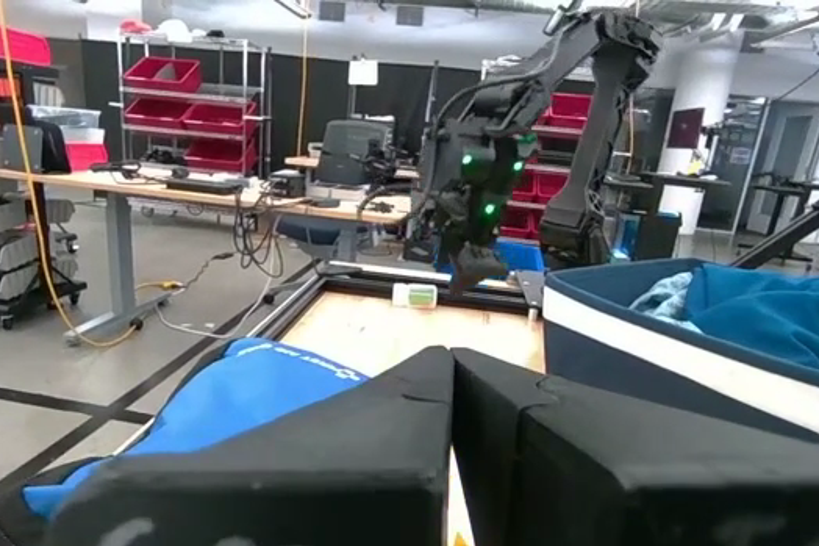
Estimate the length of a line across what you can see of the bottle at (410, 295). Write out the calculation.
Actual size ≈ 6.6 cm
Edge pixels: (393, 295), (436, 295)
Size in pixels = 436 - 393 = 43 px
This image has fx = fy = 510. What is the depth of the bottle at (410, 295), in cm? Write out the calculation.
Distance = focal length × actual size / size in pixels = 510 × 6.6 / 43 = 78.3 cm
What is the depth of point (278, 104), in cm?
472.5
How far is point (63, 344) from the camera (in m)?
2.31
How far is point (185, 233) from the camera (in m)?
4.34
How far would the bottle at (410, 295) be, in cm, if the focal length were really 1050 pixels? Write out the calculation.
Distance = focal length × actual size / size in pixels = 1050 × 6.6 / 43 = 161.2 cm
